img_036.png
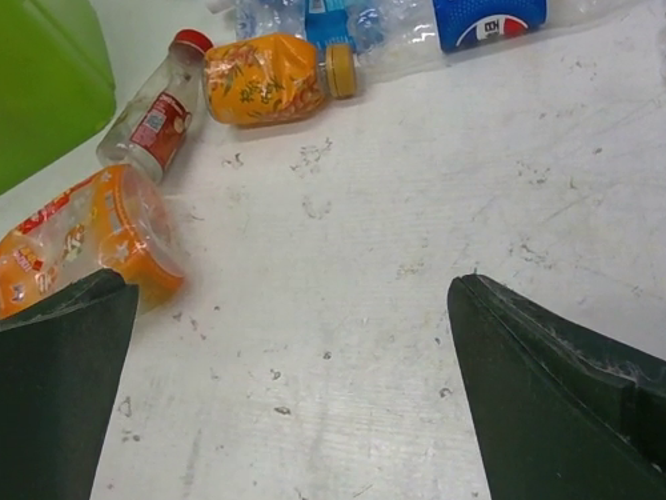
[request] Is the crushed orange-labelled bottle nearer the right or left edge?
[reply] left
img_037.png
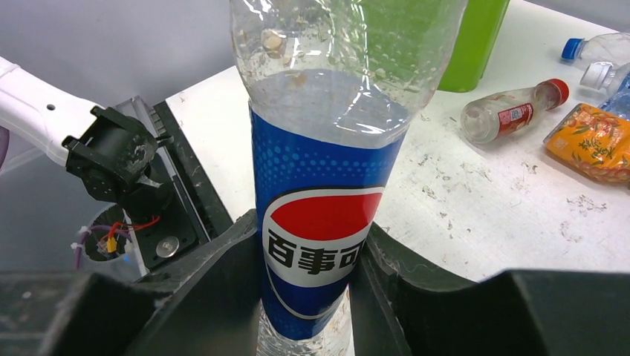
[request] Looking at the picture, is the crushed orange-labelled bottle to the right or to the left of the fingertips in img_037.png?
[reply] right
